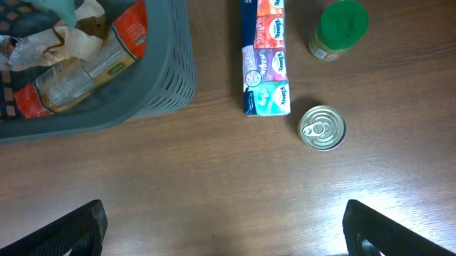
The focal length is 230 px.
TCP correction for the green-lidded jar seen at (343, 25) (centimetres) = right: 16.8 / up: 6.7
the round tin can seen at (322, 126) left-right offset from the fingertips (centimetres) = right: 15.9
the round tin can seen at (322, 126) ahead of fingertips along the gripper's axis (centimetres) = 28.0
jaw tips to the green-lidded jar seen at (343, 25) forward along the gripper's pointing direction (centimetres) = 29.4
